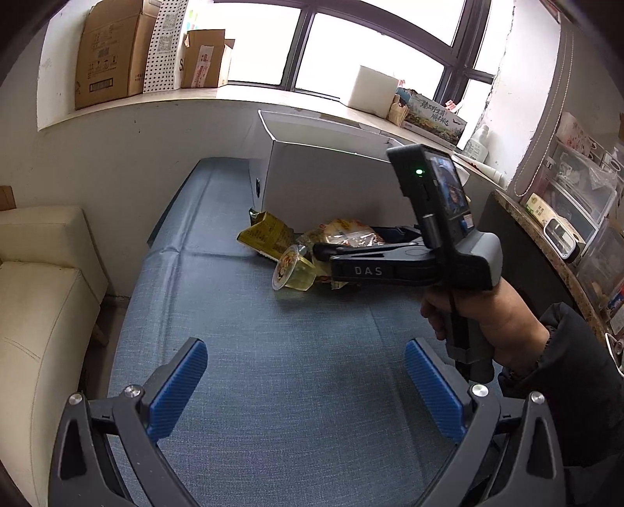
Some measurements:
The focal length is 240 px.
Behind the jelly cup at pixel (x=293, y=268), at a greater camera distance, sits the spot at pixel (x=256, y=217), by 44mm.
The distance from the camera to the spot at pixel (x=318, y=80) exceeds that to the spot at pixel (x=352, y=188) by 497mm.
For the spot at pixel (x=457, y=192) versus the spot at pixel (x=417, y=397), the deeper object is the spot at pixel (x=417, y=397).
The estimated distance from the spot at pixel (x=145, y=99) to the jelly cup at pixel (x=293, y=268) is 530mm.
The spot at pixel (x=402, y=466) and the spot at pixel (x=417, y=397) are 70mm apart.
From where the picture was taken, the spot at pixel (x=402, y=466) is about 137mm away.
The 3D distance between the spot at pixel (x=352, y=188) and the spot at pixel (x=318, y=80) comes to 860mm.
